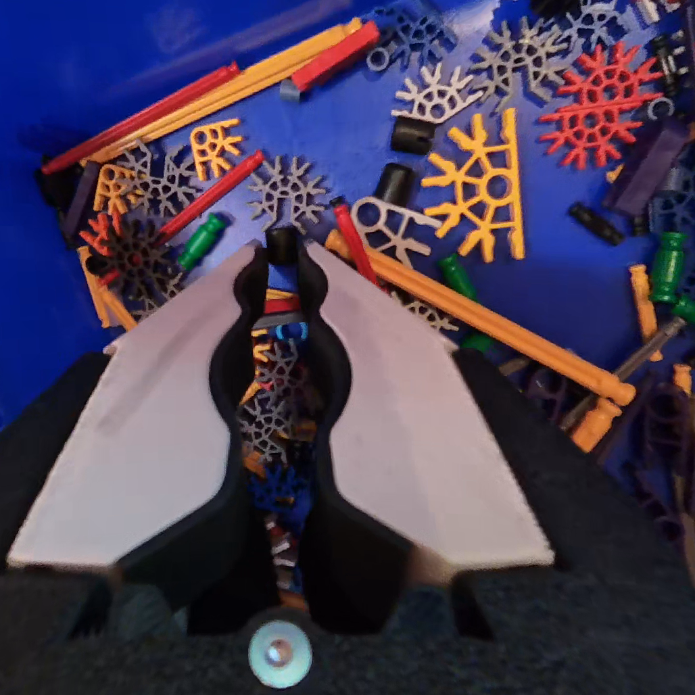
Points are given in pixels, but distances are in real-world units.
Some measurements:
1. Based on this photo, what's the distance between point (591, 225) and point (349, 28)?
0.079 metres
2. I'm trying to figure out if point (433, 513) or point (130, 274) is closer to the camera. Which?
point (433, 513)
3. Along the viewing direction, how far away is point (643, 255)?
0.149 metres
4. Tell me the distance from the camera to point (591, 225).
0.144 metres
